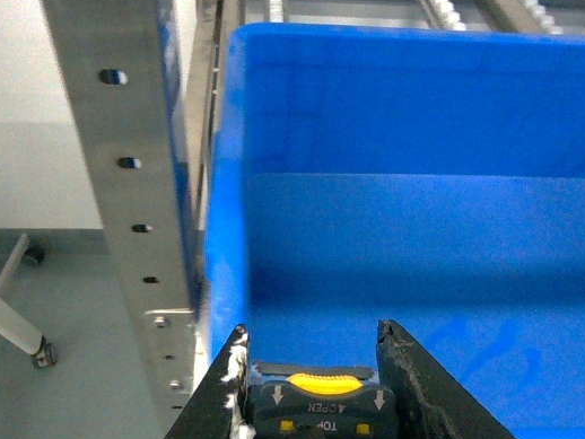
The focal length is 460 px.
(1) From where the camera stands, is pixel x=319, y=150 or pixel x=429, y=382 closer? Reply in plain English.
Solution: Between pixel x=319, y=150 and pixel x=429, y=382, the one that comes first in depth is pixel x=429, y=382.
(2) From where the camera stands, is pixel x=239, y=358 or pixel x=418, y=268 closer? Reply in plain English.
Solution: Between pixel x=239, y=358 and pixel x=418, y=268, the one that comes first in depth is pixel x=239, y=358.
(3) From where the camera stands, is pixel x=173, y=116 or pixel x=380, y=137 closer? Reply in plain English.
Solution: Between pixel x=173, y=116 and pixel x=380, y=137, the one that comes first in depth is pixel x=173, y=116.
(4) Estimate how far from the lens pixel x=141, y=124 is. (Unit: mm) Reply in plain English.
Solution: The picture puts pixel x=141, y=124 at a depth of 238mm.
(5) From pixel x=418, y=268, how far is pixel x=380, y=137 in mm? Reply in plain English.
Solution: The distance separating pixel x=418, y=268 and pixel x=380, y=137 is roughly 132mm.
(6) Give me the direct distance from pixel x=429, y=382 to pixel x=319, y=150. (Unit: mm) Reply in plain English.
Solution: In the real scene, pixel x=429, y=382 and pixel x=319, y=150 are separated by 394mm, point to point.
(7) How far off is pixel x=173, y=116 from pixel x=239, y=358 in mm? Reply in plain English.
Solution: The real-world distance between pixel x=239, y=358 and pixel x=173, y=116 is approximately 191mm.
